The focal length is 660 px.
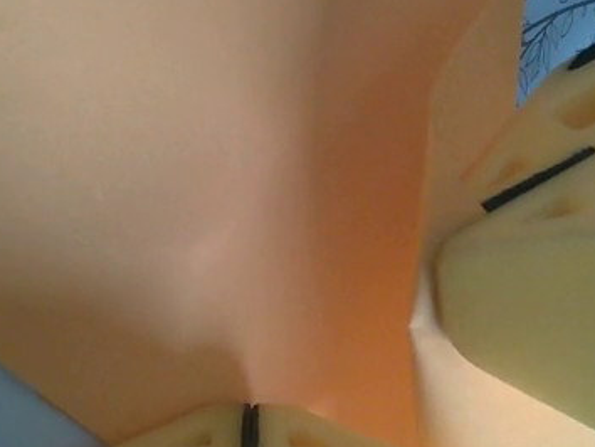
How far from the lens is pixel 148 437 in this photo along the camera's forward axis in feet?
0.26

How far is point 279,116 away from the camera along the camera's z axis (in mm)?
89

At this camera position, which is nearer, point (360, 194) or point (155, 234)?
point (155, 234)

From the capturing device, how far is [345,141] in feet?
0.32

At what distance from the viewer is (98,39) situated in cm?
7.0

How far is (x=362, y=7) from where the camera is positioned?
0.312 ft

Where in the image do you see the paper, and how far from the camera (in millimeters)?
(113, 78), 72 millimeters

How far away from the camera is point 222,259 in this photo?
8.7 centimetres

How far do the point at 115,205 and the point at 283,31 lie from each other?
0.03m

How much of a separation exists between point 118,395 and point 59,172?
2.9 cm

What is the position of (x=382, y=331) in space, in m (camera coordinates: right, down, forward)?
(0.014, 0.018, 0.110)

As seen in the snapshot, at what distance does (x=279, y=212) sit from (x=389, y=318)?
31mm

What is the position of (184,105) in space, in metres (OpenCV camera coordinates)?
(-0.014, -0.014, 0.078)

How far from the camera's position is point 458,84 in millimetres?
113

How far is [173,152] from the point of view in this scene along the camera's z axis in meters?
0.08

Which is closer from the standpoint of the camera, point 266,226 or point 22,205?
point 22,205

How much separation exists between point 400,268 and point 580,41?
0.224 ft
